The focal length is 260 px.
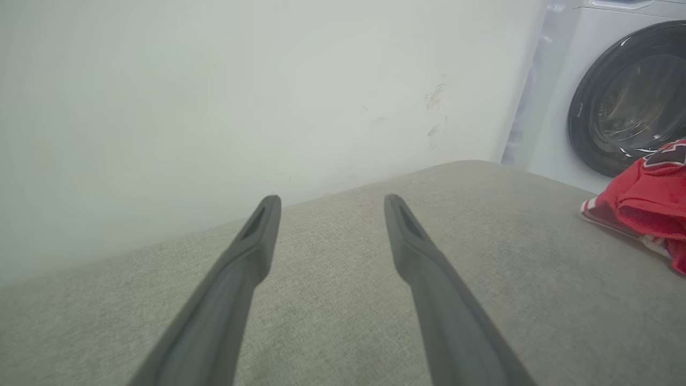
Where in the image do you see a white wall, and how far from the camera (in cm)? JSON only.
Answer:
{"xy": [214, 108], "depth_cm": 39.0}

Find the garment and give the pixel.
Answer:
(643, 201)

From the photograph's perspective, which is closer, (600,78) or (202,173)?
(202,173)

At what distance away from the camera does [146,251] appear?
0.874ft

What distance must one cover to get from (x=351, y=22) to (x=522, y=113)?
755 mm

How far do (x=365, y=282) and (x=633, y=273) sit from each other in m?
0.272

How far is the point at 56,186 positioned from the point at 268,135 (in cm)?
28.5

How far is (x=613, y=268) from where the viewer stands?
249 mm

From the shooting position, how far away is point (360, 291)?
0.209 meters

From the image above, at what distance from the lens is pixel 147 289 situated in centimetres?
20.7

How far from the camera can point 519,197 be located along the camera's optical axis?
386mm

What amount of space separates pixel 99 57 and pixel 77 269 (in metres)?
0.242

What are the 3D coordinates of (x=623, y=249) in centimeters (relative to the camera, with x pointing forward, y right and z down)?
(28.2, 32.0, 7.7)

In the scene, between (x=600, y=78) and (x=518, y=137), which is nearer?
(x=600, y=78)

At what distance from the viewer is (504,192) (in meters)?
0.402

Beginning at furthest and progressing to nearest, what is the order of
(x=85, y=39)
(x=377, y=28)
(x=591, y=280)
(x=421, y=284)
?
1. (x=377, y=28)
2. (x=85, y=39)
3. (x=591, y=280)
4. (x=421, y=284)

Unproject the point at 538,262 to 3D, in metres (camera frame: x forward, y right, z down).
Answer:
(0.250, 0.192, 0.079)

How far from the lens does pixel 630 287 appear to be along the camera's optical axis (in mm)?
225

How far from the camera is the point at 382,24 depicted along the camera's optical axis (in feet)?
1.686
